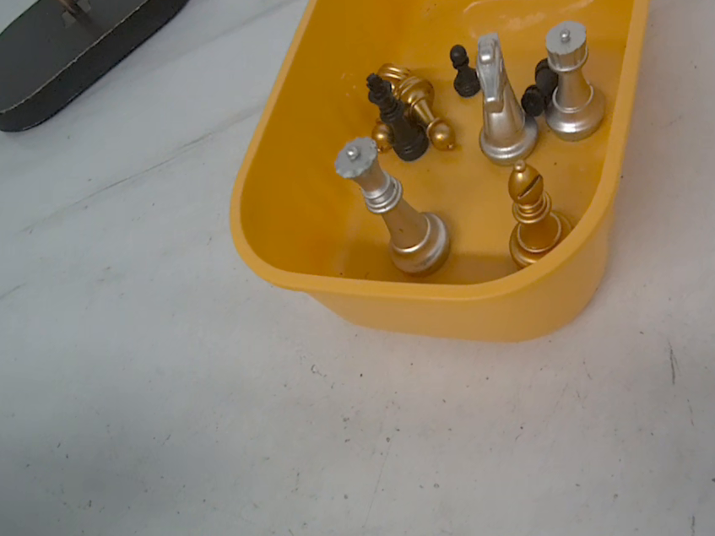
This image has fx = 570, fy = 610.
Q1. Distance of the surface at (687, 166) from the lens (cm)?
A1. roughly 24.2 centimetres

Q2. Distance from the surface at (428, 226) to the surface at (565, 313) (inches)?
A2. roughly 3.1 inches

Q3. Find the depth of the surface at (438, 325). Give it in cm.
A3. roughly 23.4 centimetres

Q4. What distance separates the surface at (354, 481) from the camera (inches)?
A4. roughly 9.8 inches

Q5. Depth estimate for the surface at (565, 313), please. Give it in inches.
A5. roughly 8.6 inches

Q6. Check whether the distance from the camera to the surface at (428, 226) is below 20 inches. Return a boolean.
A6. true

